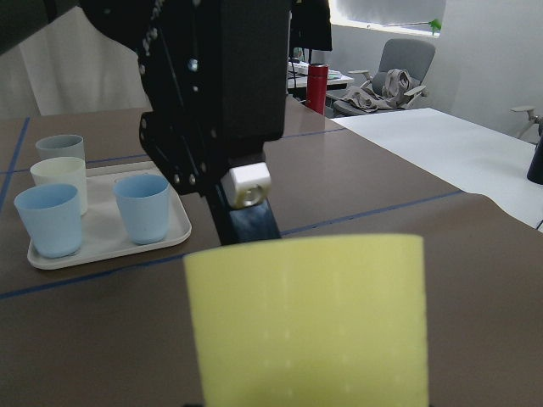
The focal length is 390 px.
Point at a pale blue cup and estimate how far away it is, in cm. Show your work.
Position in the image: (59, 239)
Edge pixels: (41, 185), (65, 255)
Size in pixels = √((65 - 41)² + (255 - 185)²) = 74 px
Actual size ≈ 10.3 cm
Distance from the camera = focal length · actual size / size in pixels = 390 · 10.3 / 74 = 54.3 cm
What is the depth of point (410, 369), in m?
0.130
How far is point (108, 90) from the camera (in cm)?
169.2
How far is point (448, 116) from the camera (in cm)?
156.7
